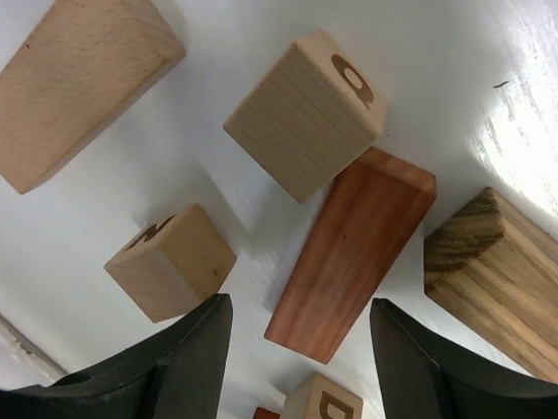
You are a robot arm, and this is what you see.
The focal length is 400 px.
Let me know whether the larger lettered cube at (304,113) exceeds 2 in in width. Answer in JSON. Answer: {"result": false}
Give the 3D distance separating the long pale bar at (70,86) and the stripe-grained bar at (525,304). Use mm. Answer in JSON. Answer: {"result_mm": 152}
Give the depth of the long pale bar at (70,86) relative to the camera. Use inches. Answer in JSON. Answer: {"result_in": 4.9}
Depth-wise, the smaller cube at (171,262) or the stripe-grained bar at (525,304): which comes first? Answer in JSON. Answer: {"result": "stripe-grained bar"}
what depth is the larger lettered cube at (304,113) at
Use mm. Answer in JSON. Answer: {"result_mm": 96}
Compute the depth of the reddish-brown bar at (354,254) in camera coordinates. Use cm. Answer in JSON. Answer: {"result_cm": 13.3}
